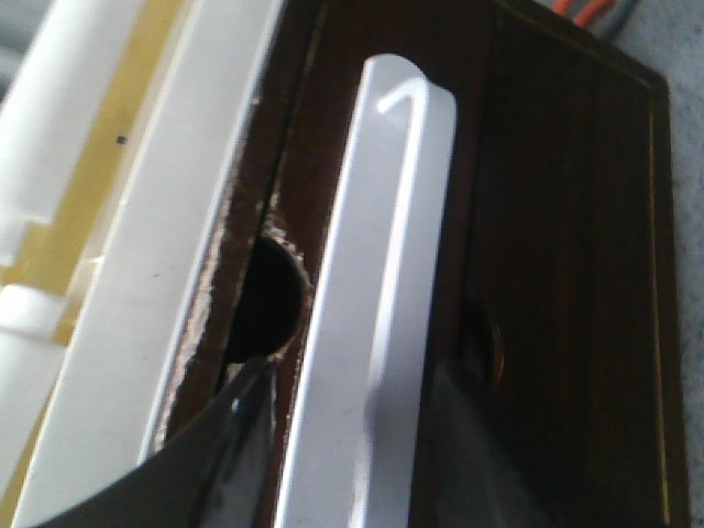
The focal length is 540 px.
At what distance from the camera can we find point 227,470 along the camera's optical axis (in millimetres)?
75

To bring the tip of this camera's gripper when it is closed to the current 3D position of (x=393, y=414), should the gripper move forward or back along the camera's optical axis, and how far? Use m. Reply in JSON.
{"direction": "forward", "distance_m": 0.031}

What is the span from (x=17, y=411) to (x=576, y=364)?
18.6 centimetres

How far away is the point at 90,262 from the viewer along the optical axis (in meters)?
0.161

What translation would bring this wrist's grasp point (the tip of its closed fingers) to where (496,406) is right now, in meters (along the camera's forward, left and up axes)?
(-0.024, -0.025, 0.005)

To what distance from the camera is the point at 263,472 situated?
0.335 ft

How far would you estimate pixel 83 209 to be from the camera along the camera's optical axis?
0.164 meters

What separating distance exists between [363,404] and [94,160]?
0.360ft

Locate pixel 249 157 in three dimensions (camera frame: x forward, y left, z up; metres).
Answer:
(0.176, 0.034, 0.027)

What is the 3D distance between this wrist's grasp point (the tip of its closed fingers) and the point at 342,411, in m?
0.040

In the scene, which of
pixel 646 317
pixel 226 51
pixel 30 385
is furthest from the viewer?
pixel 646 317

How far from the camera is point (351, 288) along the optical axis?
0.536 feet

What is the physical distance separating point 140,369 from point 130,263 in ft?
0.100

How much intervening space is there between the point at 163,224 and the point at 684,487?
0.747 ft

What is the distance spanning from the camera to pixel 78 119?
0.541ft

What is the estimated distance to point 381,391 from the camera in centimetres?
14.7

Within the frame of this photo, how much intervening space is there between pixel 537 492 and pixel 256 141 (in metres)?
0.139

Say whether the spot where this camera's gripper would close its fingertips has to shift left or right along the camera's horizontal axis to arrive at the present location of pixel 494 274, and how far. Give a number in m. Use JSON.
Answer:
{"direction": "right", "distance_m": 0.053}

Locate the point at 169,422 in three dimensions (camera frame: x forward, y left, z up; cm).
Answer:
(14.8, 5.0, -4.9)

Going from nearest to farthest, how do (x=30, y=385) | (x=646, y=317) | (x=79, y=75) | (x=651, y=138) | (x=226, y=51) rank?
(x=30, y=385) → (x=79, y=75) → (x=226, y=51) → (x=646, y=317) → (x=651, y=138)

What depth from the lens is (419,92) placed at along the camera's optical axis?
173mm

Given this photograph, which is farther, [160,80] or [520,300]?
[520,300]

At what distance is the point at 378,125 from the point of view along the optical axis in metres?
0.182

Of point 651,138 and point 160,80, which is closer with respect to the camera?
point 160,80

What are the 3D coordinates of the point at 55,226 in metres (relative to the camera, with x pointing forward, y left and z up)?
(0.158, 0.086, 0.005)

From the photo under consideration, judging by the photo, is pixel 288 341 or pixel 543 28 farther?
pixel 543 28

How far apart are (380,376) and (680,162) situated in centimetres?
21.2
